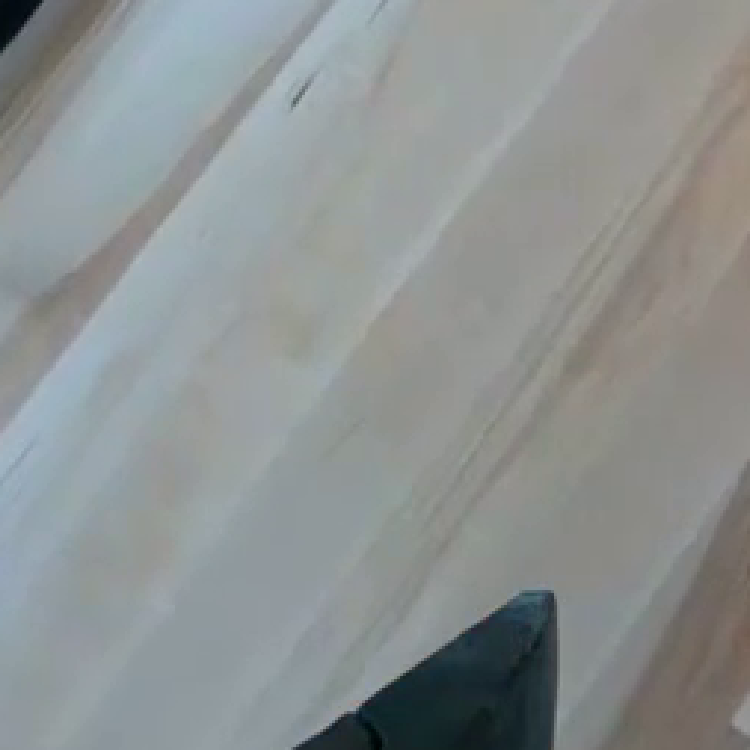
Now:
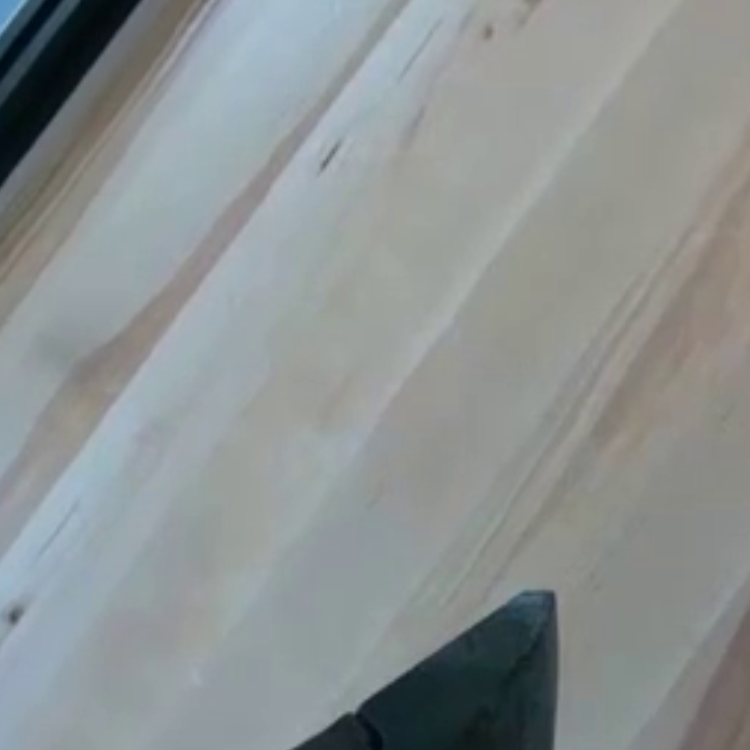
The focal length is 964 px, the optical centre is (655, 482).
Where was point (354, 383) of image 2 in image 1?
[325, 319]
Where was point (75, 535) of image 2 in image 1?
[37, 465]
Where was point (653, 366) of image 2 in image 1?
[623, 307]
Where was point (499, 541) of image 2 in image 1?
[470, 474]
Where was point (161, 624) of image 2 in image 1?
[127, 554]
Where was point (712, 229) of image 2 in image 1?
[682, 177]
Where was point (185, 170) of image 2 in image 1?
[151, 100]
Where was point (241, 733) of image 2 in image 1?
[210, 662]
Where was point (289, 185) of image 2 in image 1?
[259, 119]
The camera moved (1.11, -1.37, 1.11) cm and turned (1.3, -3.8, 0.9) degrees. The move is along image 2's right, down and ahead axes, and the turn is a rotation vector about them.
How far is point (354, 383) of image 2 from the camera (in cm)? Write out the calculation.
In image 1: (325, 319)
Lens distortion: small
Corrected for the turn = (325, 319) rotated by (-1.3, 3.8, -0.9) degrees = (394, 349)
Shift in x = 394 - 354 = 40 px
Pixels from centre = 394 - 655 = -261 px
Depth = (focal length * move right - pixels from centre * move ahead) / shift = (964 * 1.11 - (-261) * 1.11) / 40 = (1070.04 - (-289.71)) / 40 = 1359.75 / 40 = 34.0 cm
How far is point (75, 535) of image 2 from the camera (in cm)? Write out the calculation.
In image 1: (37, 465)
Lens distortion: small
Corrected for the turn = (37, 465) rotated by (-1.3, 3.8, -0.9) degrees = (124, 496)
Shift in x = 124 - 75 = 49 px
Pixels from centre = 124 - 655 = -531 px
Depth = (focal length * move right - pixels from centre * move ahead) / shift = (964 * 1.11 - (-531) * 1.11) / 49 = (1070.04 - (-589.41)) / 49 = 1659.45 / 49 = 33.9 cm
